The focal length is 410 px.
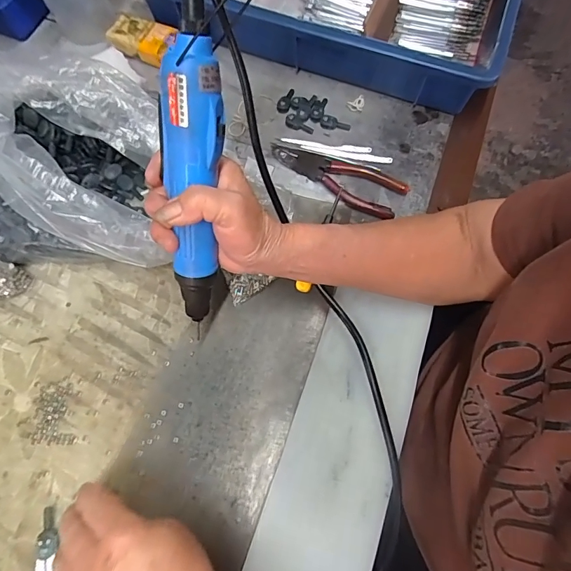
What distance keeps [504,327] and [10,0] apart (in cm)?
58.8

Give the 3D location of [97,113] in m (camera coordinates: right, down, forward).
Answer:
(-0.161, -0.149, 0.347)

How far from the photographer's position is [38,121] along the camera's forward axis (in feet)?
1.31

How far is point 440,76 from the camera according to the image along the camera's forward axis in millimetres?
390

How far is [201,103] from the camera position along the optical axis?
246 millimetres

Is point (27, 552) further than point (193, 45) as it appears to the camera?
Yes

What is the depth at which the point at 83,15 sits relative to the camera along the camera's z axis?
1.505 feet

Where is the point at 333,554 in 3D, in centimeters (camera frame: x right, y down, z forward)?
(3.8, 20.2, 33.0)

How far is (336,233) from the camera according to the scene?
324 mm

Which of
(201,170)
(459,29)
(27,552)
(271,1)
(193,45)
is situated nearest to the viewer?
(193,45)

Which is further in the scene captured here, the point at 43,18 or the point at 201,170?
the point at 43,18

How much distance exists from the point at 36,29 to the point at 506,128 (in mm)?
1117

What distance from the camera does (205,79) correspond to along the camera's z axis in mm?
240

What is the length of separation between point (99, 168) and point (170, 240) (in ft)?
0.63

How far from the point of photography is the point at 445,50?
467 mm

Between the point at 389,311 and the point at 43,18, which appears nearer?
the point at 389,311

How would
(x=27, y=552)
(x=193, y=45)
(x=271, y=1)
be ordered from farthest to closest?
(x=271, y=1), (x=27, y=552), (x=193, y=45)

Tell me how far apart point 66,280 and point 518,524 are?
41.3 cm

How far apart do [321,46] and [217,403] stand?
374mm

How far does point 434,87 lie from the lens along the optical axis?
0.41 meters

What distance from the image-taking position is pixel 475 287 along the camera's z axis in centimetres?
34.2

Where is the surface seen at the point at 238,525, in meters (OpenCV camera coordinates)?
(-0.037, 0.190, 0.350)

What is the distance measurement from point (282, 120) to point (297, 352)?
10.38 inches
